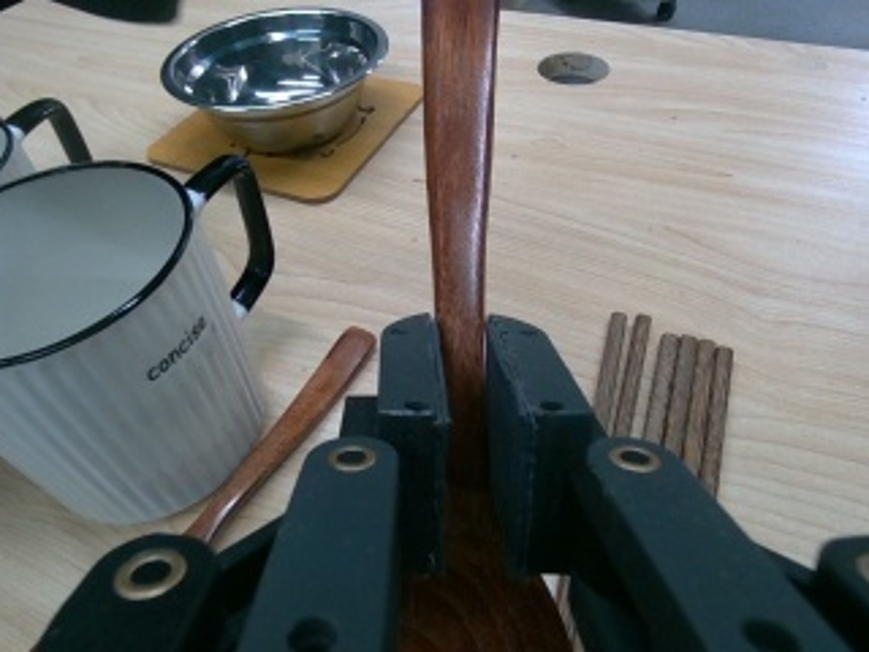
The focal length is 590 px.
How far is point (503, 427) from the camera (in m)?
0.08
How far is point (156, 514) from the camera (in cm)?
20.4
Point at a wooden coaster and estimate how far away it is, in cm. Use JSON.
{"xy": [308, 175], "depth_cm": 34.3}
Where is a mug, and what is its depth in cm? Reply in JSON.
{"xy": [52, 313], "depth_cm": 21.1}
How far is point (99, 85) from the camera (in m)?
0.45
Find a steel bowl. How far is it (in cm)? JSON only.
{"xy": [272, 69], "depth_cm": 39.4}
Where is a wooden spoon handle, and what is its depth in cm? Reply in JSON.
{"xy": [335, 373], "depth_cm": 24.4}
